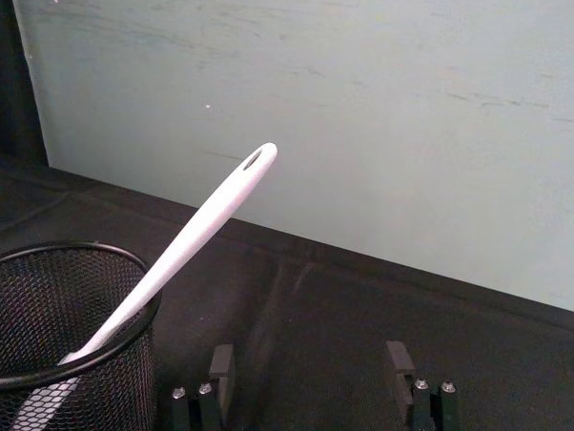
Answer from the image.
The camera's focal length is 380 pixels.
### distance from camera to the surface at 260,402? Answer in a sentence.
The camera sees the surface at 260,402 at a depth of 25.0 centimetres.

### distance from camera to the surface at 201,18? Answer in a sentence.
The camera sees the surface at 201,18 at a depth of 64.4 centimetres.

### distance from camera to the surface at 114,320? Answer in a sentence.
The camera sees the surface at 114,320 at a depth of 16.7 centimetres.

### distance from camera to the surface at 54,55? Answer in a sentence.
The camera sees the surface at 54,55 at a depth of 75.7 centimetres.

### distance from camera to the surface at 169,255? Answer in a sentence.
The camera sees the surface at 169,255 at a depth of 16.1 centimetres.

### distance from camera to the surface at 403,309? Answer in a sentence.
The camera sees the surface at 403,309 at a depth of 34.0 centimetres.

